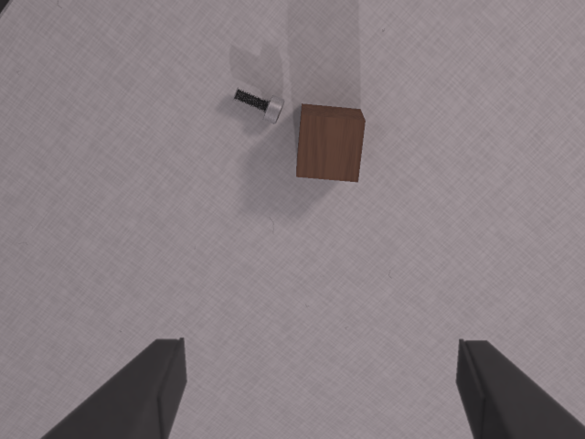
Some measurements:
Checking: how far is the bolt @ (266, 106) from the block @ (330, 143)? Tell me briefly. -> Best guess: 1.8 inches.
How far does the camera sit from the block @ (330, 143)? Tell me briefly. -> 14.8 inches from the camera.
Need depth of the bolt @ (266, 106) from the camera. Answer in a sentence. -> I'd estimate 15.5 inches.
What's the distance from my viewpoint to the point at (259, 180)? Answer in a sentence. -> That's 16.5 inches.
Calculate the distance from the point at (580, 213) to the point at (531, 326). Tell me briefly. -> About 3.2 inches, straight-line.
